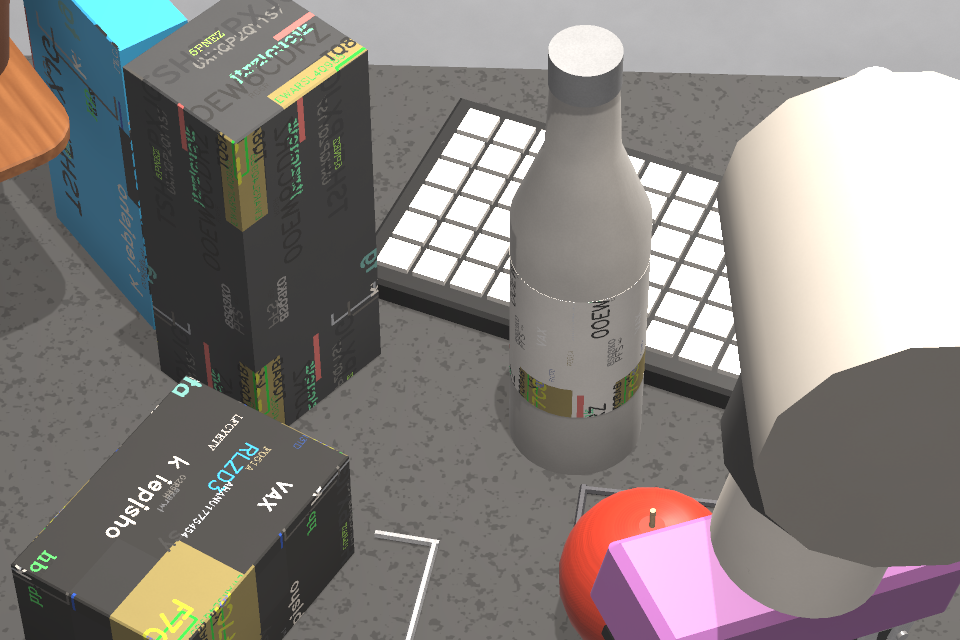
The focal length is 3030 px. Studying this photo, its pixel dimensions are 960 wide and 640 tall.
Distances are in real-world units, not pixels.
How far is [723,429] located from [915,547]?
0.084 metres

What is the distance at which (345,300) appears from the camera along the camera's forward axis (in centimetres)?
135.6

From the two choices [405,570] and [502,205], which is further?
[502,205]

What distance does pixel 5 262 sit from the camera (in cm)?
144.6

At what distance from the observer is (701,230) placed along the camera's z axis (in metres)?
1.434

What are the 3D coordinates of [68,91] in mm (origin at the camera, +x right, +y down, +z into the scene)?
(-185, -103, 1364)

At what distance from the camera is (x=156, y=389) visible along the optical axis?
139.2cm

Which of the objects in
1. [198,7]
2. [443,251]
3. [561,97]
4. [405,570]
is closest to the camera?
[561,97]

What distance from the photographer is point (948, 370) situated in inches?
34.66

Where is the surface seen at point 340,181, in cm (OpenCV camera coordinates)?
(-6.0, -5.9, 130.0)

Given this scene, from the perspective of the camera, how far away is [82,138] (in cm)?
137.8

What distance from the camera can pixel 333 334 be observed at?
4.473ft

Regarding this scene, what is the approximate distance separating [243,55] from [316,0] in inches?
28.88

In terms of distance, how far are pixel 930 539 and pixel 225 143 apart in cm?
40.3

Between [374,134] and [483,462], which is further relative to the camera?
[374,134]

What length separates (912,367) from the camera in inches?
34.59

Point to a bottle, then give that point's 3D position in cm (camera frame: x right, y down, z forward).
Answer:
(579, 271), at (4.1, -2.0, 125.8)

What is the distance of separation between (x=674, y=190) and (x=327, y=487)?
0.906ft
